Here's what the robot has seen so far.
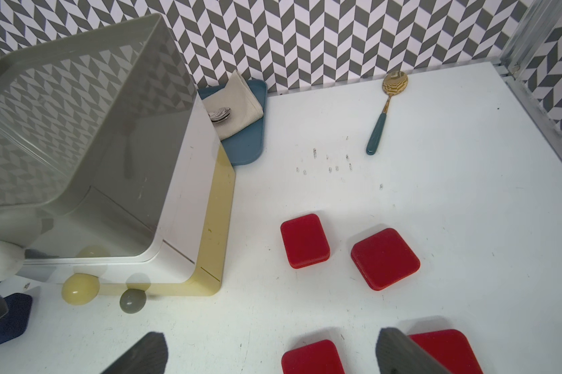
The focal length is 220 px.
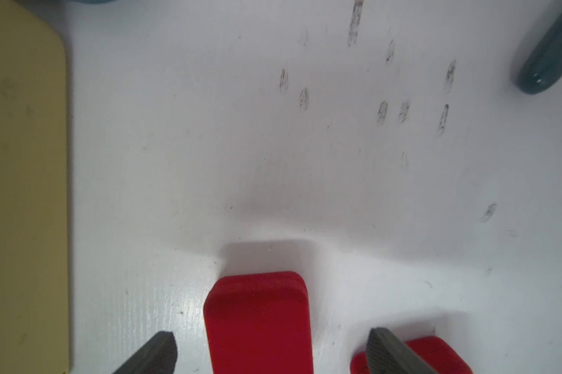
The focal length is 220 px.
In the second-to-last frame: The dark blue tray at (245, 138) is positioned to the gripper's left.
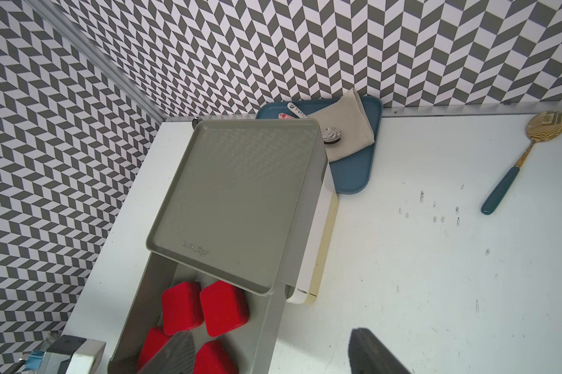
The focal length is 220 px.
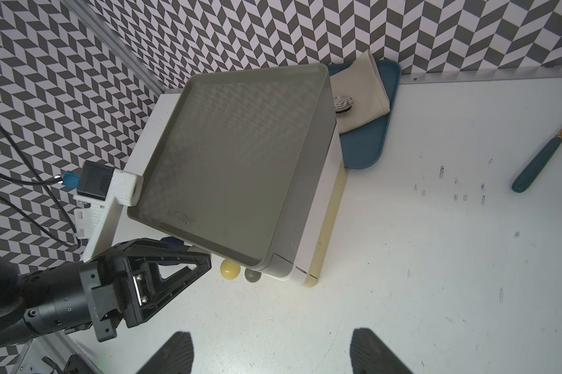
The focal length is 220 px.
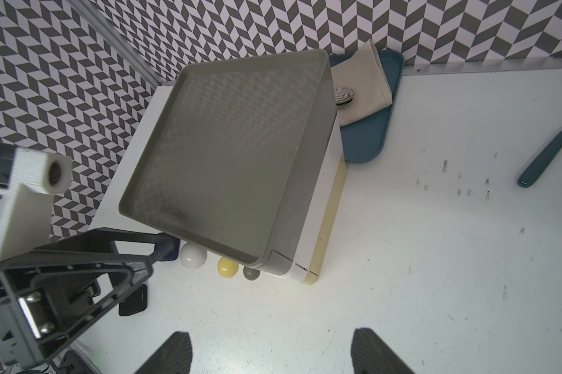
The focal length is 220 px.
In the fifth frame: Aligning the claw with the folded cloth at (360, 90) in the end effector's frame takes 18.4 centimeters to the right and 8.8 centimeters up.
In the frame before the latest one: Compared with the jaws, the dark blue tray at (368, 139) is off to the right.
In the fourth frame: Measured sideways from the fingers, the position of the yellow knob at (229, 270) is 3.9 centimeters to the left.
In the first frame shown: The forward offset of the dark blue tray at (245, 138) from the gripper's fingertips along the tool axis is 37.2 centimeters.
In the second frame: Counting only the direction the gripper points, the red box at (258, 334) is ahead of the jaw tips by 1.3 centimeters.
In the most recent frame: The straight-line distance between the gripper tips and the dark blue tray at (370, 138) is 38.9 centimeters.
